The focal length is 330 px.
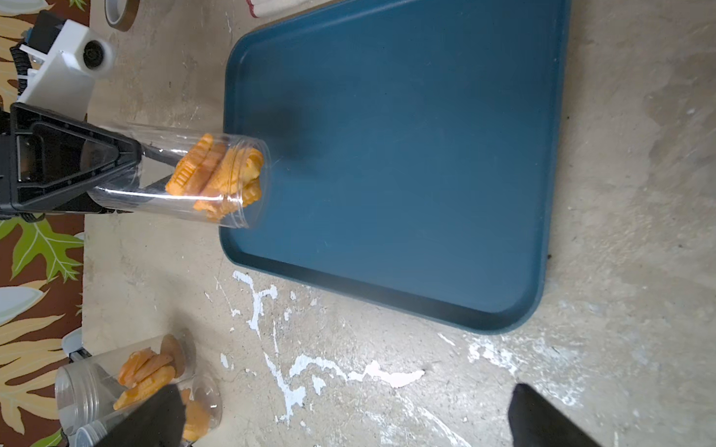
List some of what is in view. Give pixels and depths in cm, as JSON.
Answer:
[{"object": "tray", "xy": [409, 153], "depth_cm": 24.5}, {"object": "jar", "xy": [161, 179], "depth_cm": 22.2}]

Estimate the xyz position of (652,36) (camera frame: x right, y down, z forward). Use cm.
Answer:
(15.2, -9.0, 17.5)

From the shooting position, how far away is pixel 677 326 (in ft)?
0.57

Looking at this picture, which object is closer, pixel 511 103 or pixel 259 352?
pixel 511 103

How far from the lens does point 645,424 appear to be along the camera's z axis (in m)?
0.18

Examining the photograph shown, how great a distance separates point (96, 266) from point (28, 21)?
1.392 feet

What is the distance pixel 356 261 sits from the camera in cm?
27.2

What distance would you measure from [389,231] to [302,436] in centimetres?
20.8

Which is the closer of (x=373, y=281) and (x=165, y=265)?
(x=373, y=281)

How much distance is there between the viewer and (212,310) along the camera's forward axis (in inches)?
15.33

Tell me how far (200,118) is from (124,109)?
21.9 centimetres

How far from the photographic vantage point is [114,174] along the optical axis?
21.7 cm

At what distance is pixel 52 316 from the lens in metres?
0.62

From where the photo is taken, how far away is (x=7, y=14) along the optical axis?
0.53 m

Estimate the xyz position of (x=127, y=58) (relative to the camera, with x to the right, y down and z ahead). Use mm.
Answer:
(-365, -244, 500)

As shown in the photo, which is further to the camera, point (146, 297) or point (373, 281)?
point (146, 297)

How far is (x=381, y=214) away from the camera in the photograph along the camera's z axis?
0.26 meters

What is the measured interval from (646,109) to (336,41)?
0.707 feet
